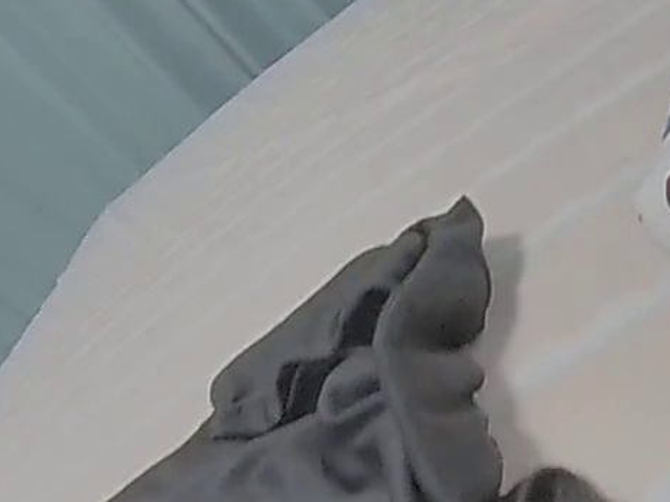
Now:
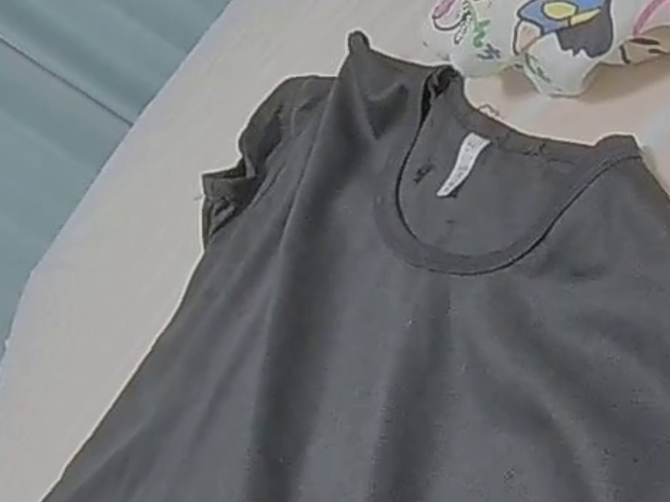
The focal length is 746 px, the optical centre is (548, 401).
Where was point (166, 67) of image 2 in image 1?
[302, 26]
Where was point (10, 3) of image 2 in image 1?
out of view
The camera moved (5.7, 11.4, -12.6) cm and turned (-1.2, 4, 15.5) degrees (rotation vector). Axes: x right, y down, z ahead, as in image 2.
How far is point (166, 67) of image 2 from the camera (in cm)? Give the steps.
In image 1: (302, 26)
Lens distortion: too large to triangulate
Depth ~ 149.8 cm
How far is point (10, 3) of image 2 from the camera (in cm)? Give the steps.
In image 1: out of view, so can't triangulate
Depth ~ 126.6 cm
